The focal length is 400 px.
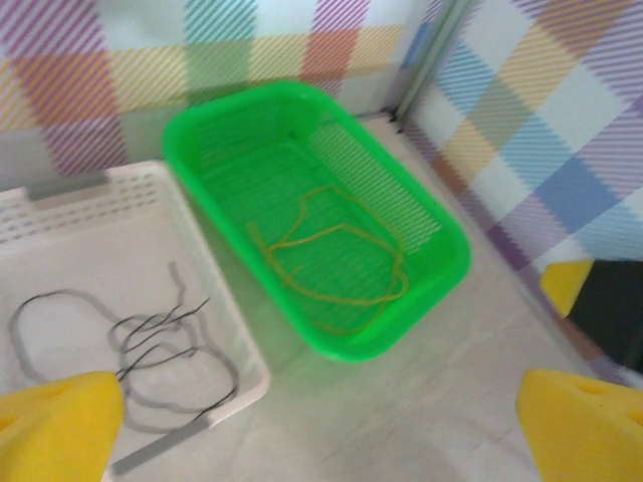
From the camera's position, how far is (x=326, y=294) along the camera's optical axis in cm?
51.5

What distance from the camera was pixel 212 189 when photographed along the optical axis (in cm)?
55.6

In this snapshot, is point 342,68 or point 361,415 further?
point 342,68

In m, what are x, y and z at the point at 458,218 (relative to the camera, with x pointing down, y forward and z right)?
(-0.041, 0.669, 0.243)

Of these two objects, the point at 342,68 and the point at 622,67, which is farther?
the point at 342,68

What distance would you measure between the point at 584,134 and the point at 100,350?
2.194 ft

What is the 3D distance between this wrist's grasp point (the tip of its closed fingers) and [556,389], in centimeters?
5.0

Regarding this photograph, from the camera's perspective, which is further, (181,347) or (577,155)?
(577,155)

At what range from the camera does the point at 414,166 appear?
27.87 inches

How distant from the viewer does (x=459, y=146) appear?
0.72 m

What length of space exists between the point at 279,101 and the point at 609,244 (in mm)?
516

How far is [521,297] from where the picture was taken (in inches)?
23.91

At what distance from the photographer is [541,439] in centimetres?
8.6

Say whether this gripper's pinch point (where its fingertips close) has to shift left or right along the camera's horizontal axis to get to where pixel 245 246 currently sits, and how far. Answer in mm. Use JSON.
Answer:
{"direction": "left", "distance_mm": 75}

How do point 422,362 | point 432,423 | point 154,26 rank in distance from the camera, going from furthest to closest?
1. point 422,362
2. point 432,423
3. point 154,26

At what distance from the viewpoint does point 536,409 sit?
0.286 ft

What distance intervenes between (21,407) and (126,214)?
1.522ft

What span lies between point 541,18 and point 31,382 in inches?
29.86

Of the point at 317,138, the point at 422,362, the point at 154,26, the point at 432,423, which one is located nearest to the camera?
the point at 154,26

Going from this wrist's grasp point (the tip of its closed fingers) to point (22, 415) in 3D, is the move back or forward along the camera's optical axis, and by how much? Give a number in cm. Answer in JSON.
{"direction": "back", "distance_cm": 2.3}

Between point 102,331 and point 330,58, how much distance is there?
486 mm

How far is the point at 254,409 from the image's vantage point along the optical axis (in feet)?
1.41

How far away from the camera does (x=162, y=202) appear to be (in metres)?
0.51

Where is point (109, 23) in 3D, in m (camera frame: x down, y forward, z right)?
(-0.224, 0.400, -0.212)

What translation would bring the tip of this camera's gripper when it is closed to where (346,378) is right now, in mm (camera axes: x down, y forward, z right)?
(127, 379, 36)

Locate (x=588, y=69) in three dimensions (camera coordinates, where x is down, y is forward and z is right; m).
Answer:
(-0.227, 0.514, 0.359)

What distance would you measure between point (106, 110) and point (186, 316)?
270mm
